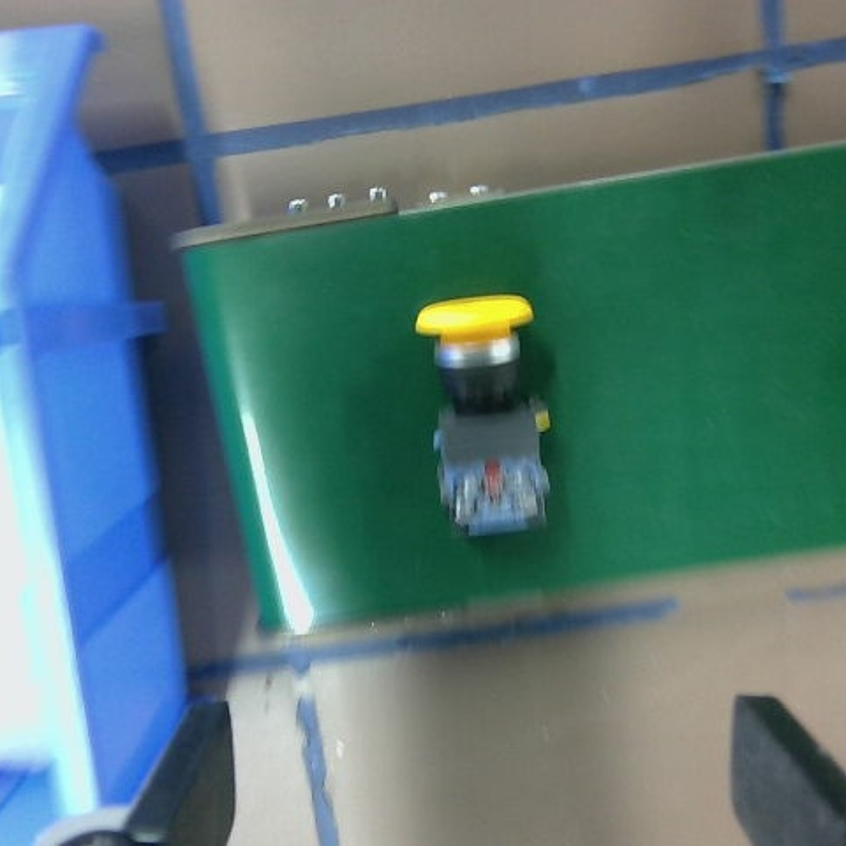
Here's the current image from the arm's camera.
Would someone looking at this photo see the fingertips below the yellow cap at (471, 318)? yes
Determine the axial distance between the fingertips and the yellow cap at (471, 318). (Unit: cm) approx. 12.7 centimetres
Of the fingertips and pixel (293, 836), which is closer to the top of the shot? the fingertips
